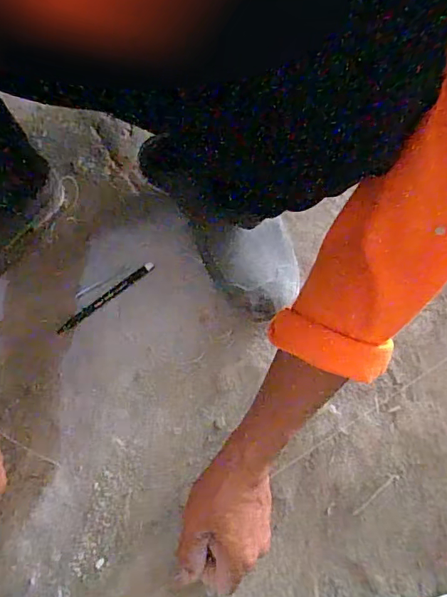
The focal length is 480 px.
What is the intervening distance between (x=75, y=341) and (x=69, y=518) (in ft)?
0.621

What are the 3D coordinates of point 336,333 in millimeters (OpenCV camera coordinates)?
(83, 26, 352)

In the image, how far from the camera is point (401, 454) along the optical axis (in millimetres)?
503

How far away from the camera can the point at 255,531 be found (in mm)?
407

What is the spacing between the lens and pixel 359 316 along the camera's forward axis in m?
0.341

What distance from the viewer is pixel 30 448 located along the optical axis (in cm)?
50.7

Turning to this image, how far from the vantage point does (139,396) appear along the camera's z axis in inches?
20.89

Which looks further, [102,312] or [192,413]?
[102,312]

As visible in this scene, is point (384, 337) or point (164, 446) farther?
point (164, 446)

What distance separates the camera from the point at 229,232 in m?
0.576

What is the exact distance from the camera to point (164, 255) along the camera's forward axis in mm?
601

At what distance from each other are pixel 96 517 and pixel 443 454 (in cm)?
36.2

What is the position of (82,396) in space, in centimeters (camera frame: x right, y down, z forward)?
(-15.8, 10.9, 53.4)

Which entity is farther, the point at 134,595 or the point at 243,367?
the point at 243,367

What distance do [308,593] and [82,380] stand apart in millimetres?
315

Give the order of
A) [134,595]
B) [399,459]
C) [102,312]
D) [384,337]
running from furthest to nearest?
[102,312], [399,459], [134,595], [384,337]

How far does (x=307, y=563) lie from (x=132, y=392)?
0.245m

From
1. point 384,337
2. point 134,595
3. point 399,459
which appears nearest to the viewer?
point 384,337

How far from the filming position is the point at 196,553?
1.352ft

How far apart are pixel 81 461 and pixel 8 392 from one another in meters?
0.115

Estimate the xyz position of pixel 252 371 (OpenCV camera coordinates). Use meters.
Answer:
(0.032, 0.082, 0.536)

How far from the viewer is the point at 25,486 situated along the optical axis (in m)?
0.489

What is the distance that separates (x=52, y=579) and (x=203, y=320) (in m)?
0.301
